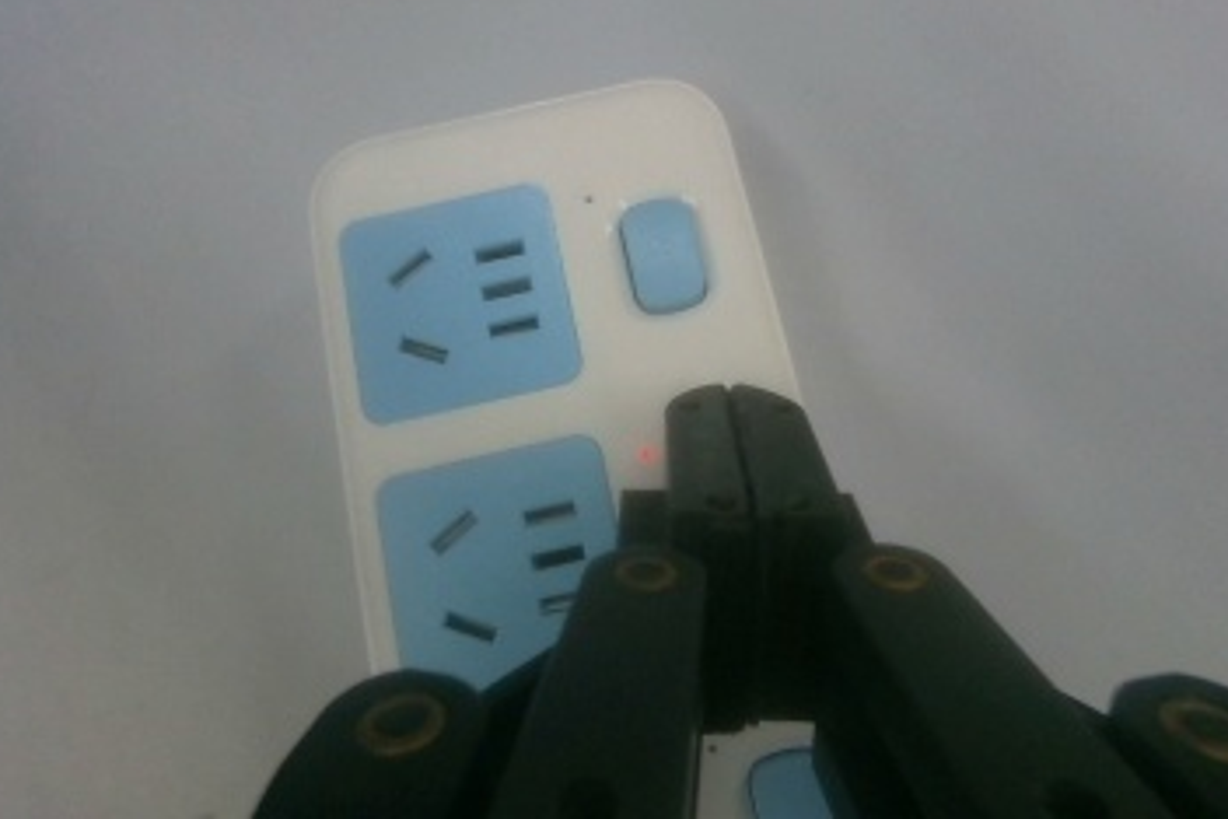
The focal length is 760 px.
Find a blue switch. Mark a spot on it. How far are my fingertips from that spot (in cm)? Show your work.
Where the fingertips would meet: pixel (720, 443), depth ≈ 11.2 cm
Blue switch: pixel (662, 253), depth ≈ 11.7 cm
Ahead = object depth - fingertip depth = 11.7 - 11.2 = 0.5 cm
Right of the fingertips ≈ -0.8 cm
Down from the fingertips ≈ -2.9 cm
Distance = sqrt(ahead^2 + right^2 + down^2) = sqrt(0.5^2 + (-0.8)^2 + (-2.9)^2) = 3.0 cm
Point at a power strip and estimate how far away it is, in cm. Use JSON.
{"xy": [498, 309], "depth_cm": 11.8}
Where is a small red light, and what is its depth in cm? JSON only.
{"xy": [645, 453], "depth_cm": 11.2}
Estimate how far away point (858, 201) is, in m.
0.153
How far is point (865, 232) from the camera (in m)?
0.151
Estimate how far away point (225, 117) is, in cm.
15.8
